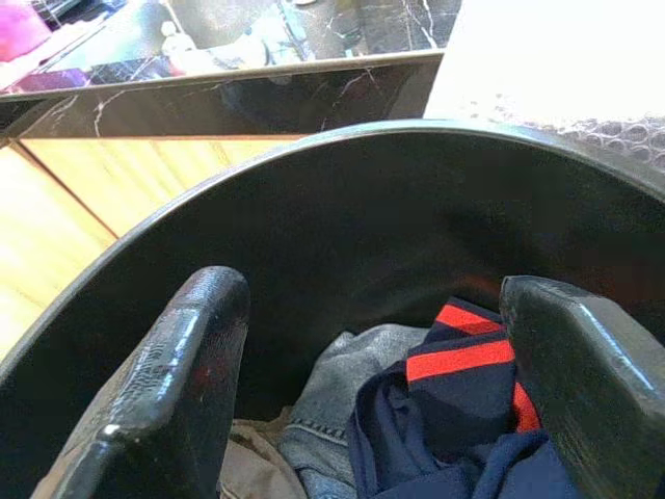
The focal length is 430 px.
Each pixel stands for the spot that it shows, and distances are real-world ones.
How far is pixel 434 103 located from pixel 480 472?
177 mm

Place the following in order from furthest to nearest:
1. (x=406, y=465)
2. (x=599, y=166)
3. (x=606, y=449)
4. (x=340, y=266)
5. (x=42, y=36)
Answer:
(x=42, y=36), (x=340, y=266), (x=406, y=465), (x=599, y=166), (x=606, y=449)

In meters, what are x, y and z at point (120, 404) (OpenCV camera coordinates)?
(-0.030, 0.022, 0.057)

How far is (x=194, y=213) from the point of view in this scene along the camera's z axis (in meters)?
0.22

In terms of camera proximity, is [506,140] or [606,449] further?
[506,140]

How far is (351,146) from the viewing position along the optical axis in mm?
208

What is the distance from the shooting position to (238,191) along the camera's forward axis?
220mm

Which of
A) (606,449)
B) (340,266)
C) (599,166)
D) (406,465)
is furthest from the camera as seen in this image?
(340,266)

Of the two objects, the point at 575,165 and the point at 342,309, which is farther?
the point at 342,309

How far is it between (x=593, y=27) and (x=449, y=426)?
0.19m

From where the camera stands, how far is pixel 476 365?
21.7 cm

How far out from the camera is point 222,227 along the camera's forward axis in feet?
0.74

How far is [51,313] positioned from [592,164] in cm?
22.2

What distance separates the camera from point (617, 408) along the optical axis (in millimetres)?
62

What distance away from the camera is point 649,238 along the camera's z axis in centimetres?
13.9

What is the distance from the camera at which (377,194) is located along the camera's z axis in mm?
223

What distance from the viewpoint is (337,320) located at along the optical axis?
290 mm

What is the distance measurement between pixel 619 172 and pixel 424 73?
10.93 inches

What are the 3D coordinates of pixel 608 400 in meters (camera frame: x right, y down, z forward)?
(0.041, 0.023, 0.064)

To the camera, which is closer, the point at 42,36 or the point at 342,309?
the point at 342,309

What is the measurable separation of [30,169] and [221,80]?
67.8 cm

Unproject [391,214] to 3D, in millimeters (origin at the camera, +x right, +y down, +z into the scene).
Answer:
(29, -18, 230)

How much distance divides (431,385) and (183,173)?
0.69 m
